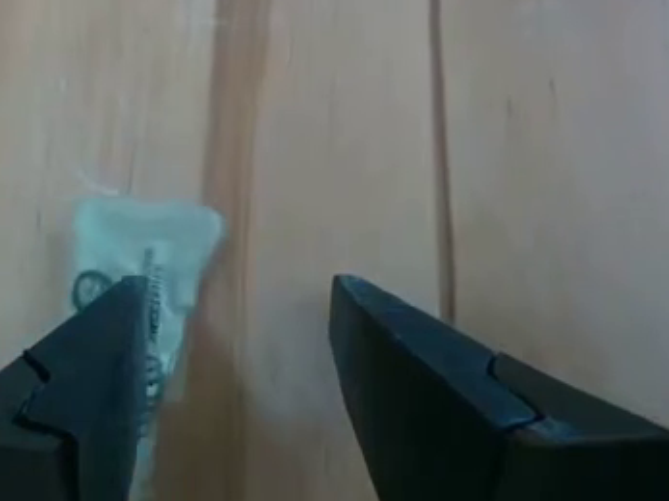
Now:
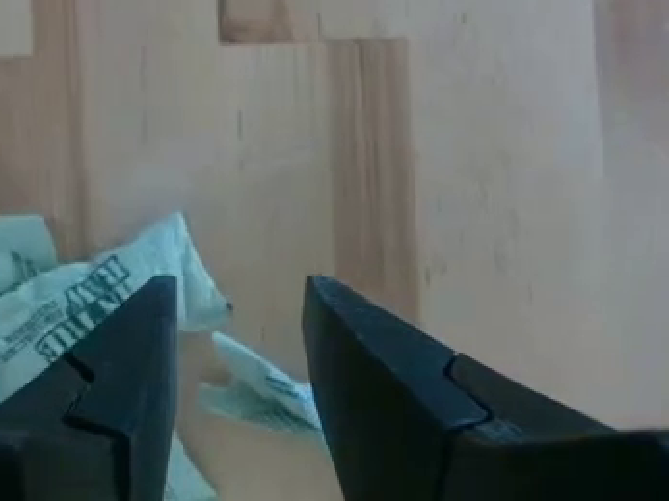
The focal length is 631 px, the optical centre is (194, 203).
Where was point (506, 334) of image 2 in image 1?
out of view
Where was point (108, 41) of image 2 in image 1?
[284, 404]
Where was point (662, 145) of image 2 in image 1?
out of view
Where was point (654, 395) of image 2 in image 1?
out of view
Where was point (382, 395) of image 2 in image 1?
on the gripper
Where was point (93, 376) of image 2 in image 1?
on the gripper
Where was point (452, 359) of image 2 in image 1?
on the gripper
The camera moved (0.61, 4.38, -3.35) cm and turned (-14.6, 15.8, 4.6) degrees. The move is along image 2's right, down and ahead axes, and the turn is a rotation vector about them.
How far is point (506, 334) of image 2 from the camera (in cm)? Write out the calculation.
Match in image 1: out of view, so can't triangulate
Depth by eye: about 14.3 cm
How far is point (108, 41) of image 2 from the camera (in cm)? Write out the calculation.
Match in image 1: (284, 404)
Lens distortion: small
Corrected for the turn = (284, 404) rotated by (14.6, -15.8, -4.6) degrees = (117, 235)
Disparity in y = 235 - 41 = 194 px
Pixels from centre = 235 - 203 = 32 px
Depth = (focal length * move down - pixels from centre * move ahead) / disparity = (631 * 4.38 - 32 * (-3.35)) / 194 = (2763.78 - (-107.2)) / 194 = 2870.98 / 194 = 14.8 cm
